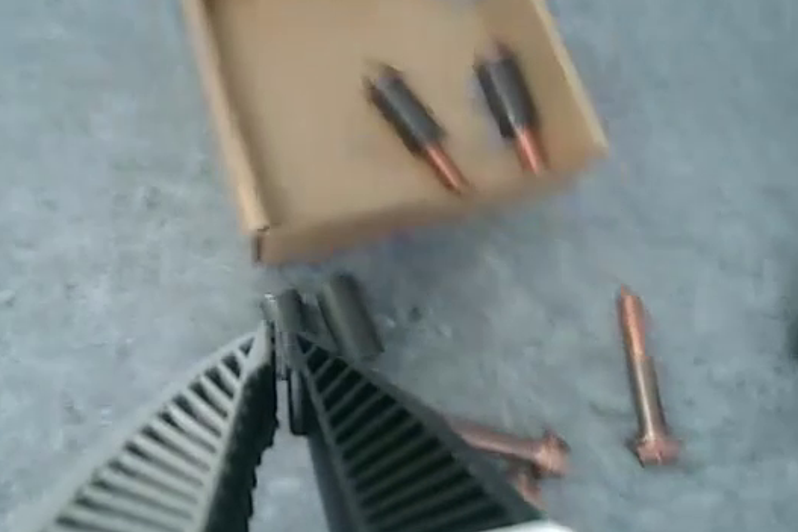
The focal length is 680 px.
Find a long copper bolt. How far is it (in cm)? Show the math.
Pixel: (654, 447)
Edges: (618, 306), (659, 464)
Span in the image = sqrt((659 - 618)^2 + (464 - 306)^2) = 163 px
Physical span ≈ 6.6 cm
Distance from the camera = focal length * physical span / span in the image = 680 * 6.6 / 163 = 27.5 cm
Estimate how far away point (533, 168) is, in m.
0.30
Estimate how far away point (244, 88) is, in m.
0.31
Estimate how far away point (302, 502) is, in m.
0.26
